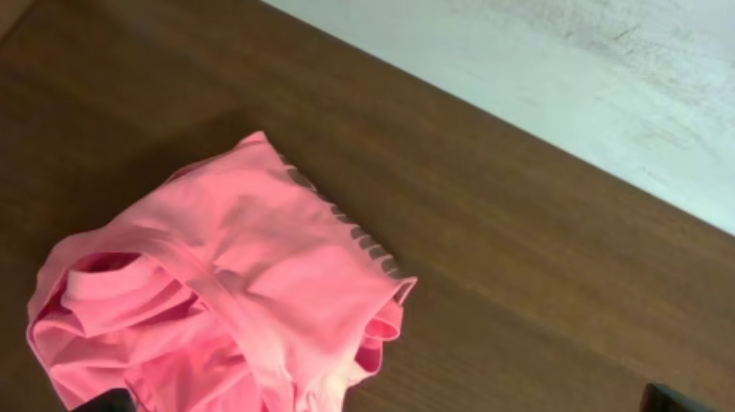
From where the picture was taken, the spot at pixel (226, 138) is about 41 centimeters away.
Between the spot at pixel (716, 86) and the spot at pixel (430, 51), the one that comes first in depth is the spot at pixel (716, 86).
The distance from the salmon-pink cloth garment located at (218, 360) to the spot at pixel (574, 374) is 26 centimeters.
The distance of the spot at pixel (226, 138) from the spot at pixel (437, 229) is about 18 centimeters.
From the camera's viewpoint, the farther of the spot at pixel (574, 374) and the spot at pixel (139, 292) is the spot at pixel (574, 374).
